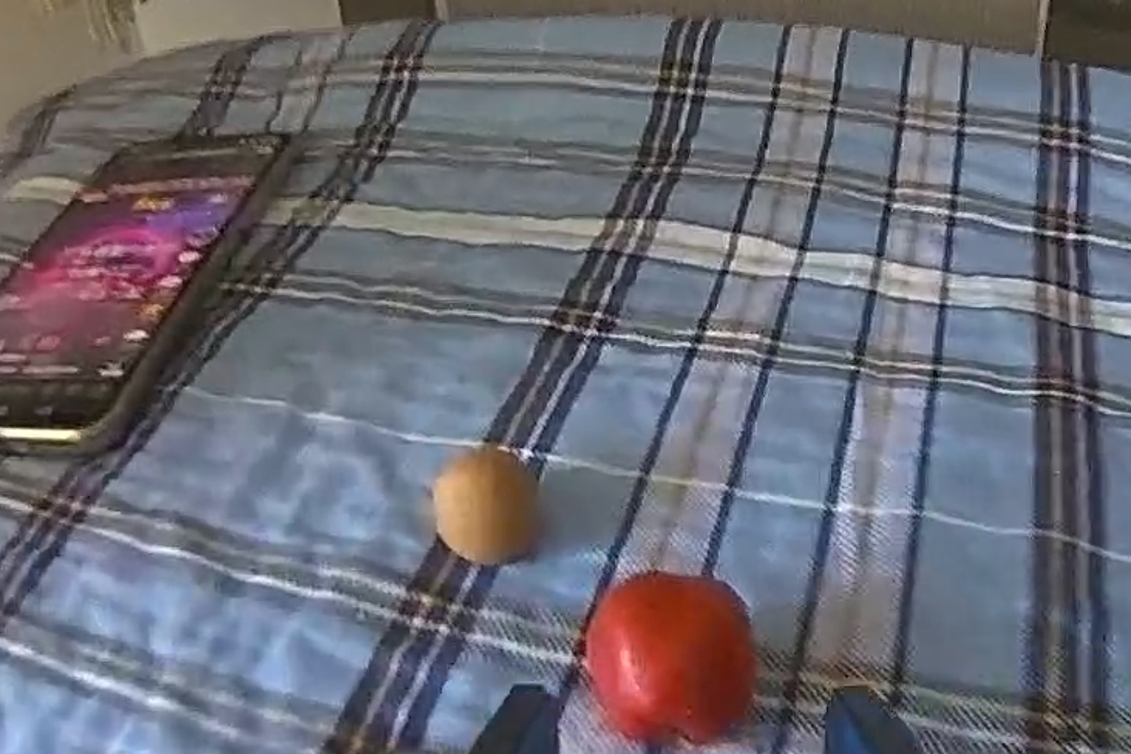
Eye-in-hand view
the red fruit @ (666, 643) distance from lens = 19.1 cm
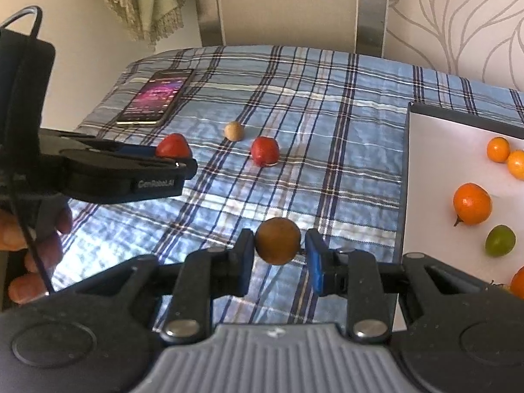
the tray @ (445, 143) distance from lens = 34.6 cm
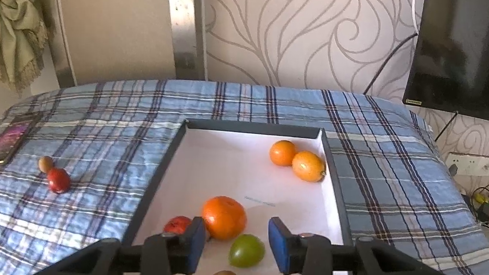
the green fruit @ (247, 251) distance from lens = 20.0 cm
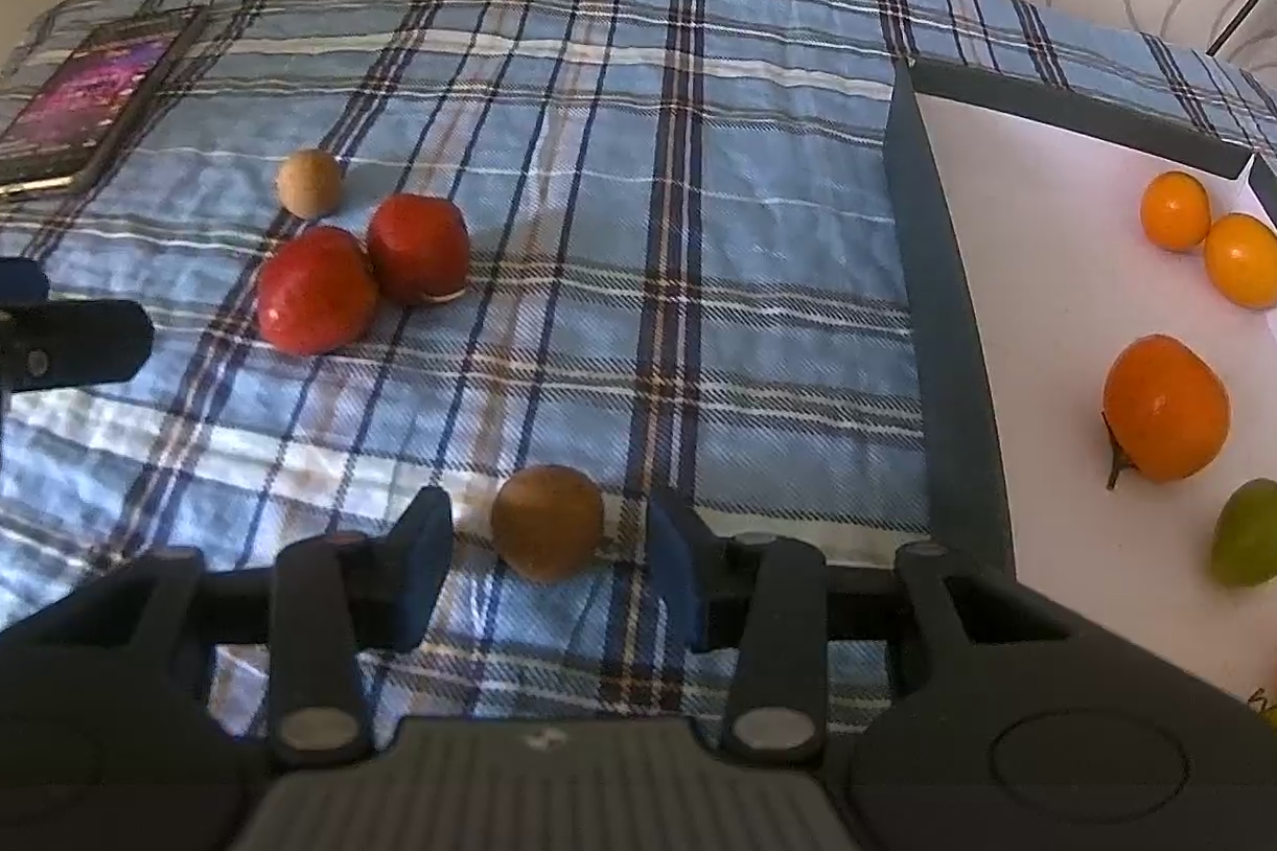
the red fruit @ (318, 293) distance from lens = 19.4 cm
